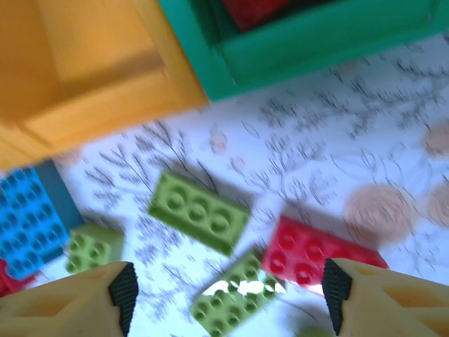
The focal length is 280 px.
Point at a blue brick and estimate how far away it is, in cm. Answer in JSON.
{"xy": [28, 210], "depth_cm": 19.5}
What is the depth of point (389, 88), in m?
0.154
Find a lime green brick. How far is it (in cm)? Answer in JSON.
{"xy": [198, 213], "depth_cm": 17.7}
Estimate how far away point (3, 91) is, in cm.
15.4
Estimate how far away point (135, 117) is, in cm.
15.5
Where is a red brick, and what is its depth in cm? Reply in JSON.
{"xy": [316, 249], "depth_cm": 15.4}
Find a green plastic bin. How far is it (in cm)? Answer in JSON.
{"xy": [316, 42], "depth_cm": 11.6}
